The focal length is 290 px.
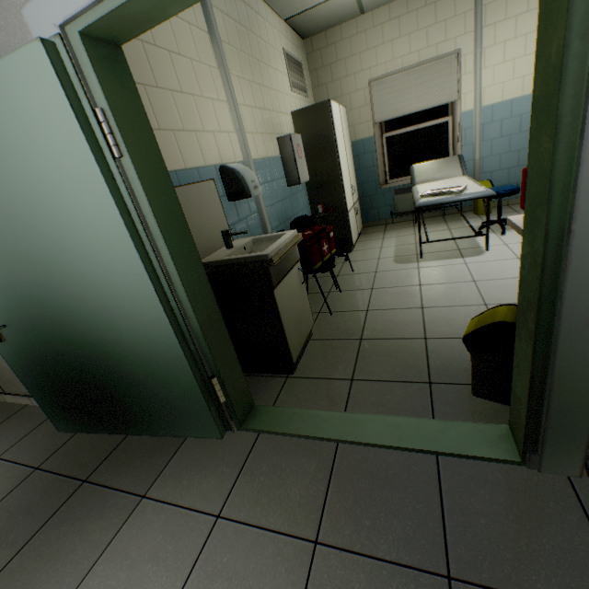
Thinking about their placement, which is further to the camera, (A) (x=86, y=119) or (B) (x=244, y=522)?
(B) (x=244, y=522)

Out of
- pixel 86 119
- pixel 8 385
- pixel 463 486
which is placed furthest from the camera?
pixel 8 385

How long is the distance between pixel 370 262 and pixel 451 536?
329 cm

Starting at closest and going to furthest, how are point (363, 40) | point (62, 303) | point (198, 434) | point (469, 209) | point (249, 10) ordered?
point (62, 303)
point (198, 434)
point (249, 10)
point (363, 40)
point (469, 209)

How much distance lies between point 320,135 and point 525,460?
4.10 metres

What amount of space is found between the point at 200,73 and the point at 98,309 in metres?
2.01

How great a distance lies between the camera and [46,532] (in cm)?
157

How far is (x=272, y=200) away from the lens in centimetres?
342

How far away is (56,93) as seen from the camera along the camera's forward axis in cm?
112

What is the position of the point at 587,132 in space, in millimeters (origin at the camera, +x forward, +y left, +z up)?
(768, -764, 421)

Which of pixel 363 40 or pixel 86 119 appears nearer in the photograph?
pixel 86 119

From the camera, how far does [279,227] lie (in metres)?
3.53

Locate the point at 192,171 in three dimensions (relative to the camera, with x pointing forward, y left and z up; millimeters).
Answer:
(2180, 753, 909)

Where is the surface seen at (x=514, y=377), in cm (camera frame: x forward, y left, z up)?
(132, -99, -37)

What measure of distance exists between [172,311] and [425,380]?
5.27 feet

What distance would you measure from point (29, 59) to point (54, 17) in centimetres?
18

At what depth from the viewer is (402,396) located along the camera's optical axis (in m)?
1.84

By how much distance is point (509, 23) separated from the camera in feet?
13.6

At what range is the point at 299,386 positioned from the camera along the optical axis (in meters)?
2.14

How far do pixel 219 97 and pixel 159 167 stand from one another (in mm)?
1611

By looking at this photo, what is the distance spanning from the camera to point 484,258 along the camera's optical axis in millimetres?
3383

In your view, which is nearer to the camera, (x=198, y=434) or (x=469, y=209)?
(x=198, y=434)

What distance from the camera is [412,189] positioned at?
460 centimetres
